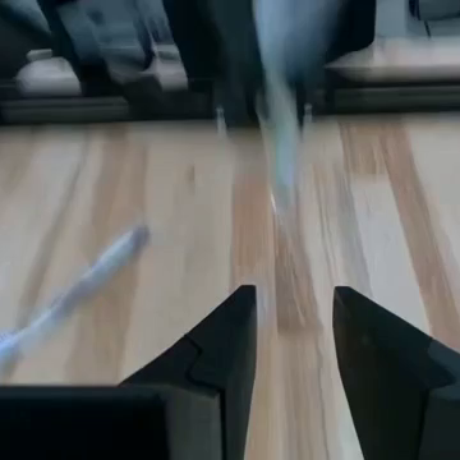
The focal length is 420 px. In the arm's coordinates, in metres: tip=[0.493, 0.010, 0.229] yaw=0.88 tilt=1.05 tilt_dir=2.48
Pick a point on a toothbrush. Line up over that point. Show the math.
Toothbrush: pixel (9, 343)
Spot straight below the gripper: below the picture
Gap right in the picture ≈ -0.228 m
Gap up in the picture ≈ 0.093 m
Picture right, in the arm's axes = (cos(yaw), sin(yaw)) = (cos(0.88), sin(0.88)) = (0.637, 0.771)
Picture up, in the arm's axes = (-sin(yaw), cos(yaw)) = (-0.771, 0.637)
Move = gap right × picture right + gap up × picture up = -0.228 × (0.637, 0.771) + 0.093 × (-0.771, 0.637) = (-0.217, -0.117) m
Target = tip + move = (0.493, 0.010) + (-0.217, -0.117) = (0.276, -0.107) m
Length of the move = √((-0.217)² + (-0.117)²) = 0.247 m
Lined up before moving (within 0.02 m)? 0.247 ≥ 0.02, so no
